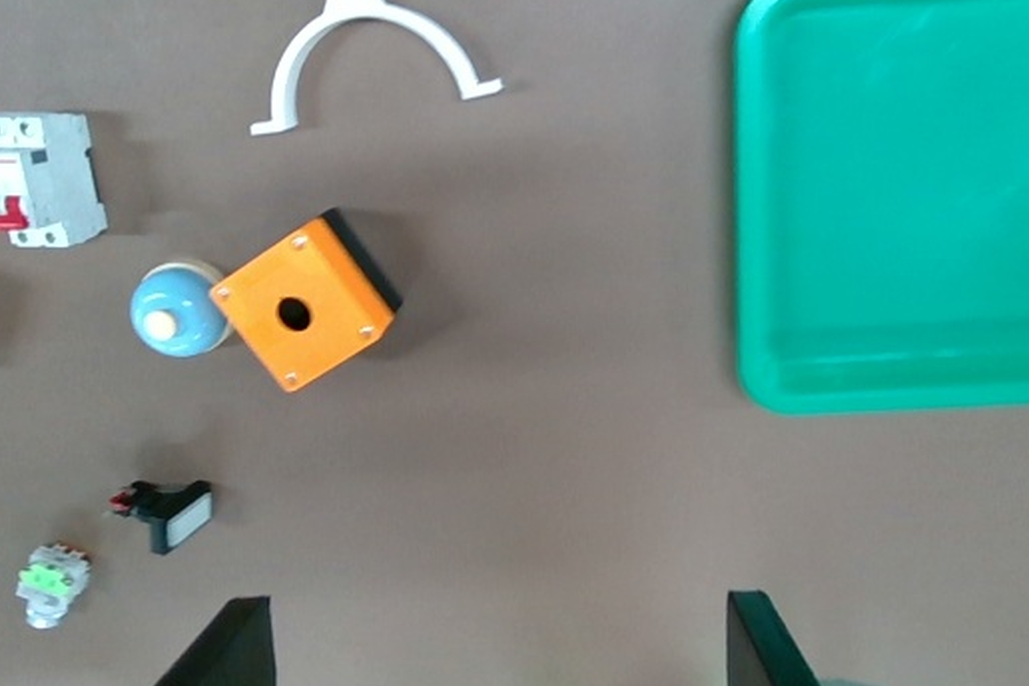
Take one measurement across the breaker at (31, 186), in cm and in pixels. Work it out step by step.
Actual span ≈ 7.7 cm
Edge pixels: (18, 114), (43, 245)
Apparent span = √((43 - 18)² + (245 - 114)²) = 133 px
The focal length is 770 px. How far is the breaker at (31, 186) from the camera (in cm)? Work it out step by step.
Depth = focal length × actual span / apparent span = 770 × 7.7 / 133 = 44.6 cm
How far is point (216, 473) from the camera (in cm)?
57.2
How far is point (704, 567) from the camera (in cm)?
57.7
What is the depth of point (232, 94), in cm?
47.2
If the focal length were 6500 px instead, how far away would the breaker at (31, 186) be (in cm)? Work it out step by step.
Depth = focal length × actual span / apparent span = 6500 × 7.7 / 133 = 376.3 cm
